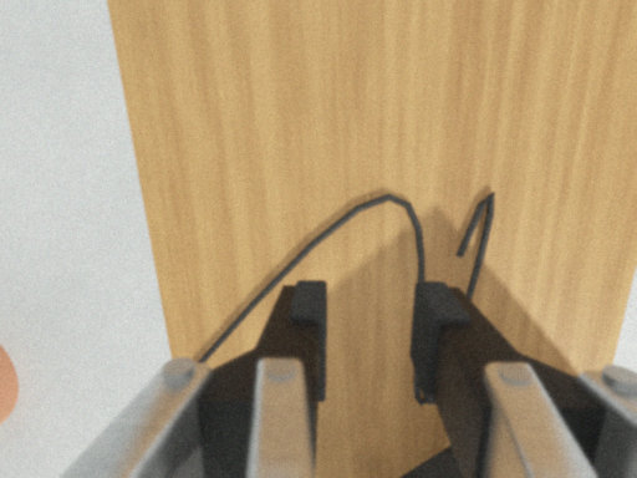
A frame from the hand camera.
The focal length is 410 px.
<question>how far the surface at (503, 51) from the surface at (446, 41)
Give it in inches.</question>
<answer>Looks like 1.0 inches.</answer>
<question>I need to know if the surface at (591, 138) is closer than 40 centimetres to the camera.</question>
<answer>Yes</answer>
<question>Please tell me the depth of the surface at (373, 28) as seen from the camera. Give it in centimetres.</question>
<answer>16.6 centimetres.</answer>
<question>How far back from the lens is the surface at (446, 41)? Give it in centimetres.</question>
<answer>About 16.7 centimetres.</answer>
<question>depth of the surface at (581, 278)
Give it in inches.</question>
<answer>I'd say 7.9 inches.</answer>
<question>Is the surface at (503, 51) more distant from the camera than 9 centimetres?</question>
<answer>Yes</answer>
